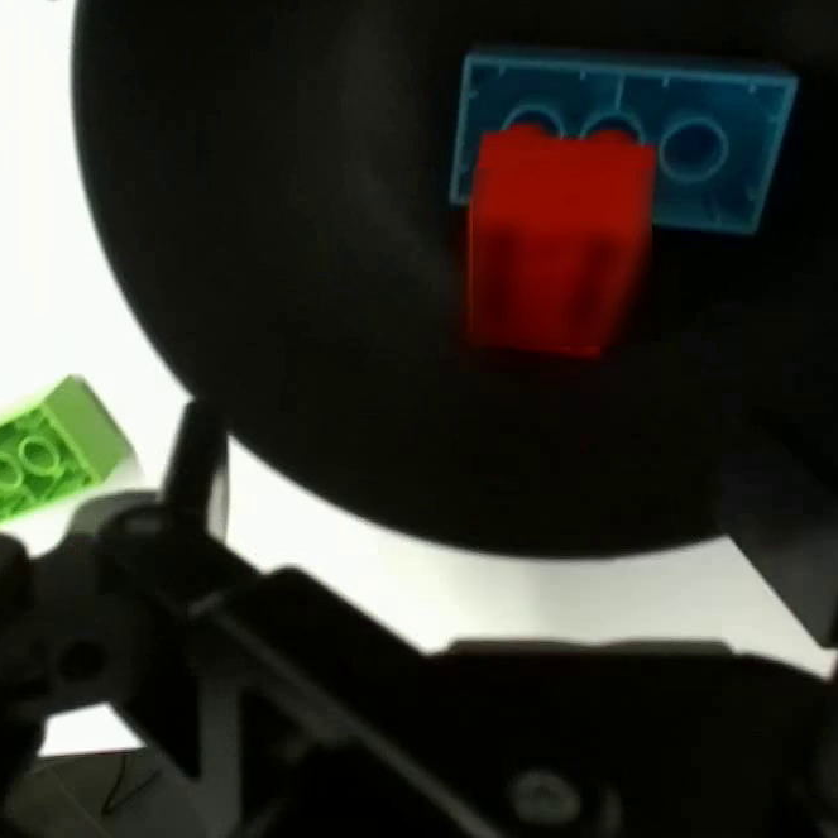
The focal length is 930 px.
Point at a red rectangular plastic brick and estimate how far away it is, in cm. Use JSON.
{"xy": [558, 223], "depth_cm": 17.3}
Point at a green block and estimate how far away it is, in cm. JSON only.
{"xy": [41, 454], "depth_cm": 28.9}
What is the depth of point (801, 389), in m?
0.187
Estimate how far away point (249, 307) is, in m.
0.213
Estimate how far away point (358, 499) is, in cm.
20.9
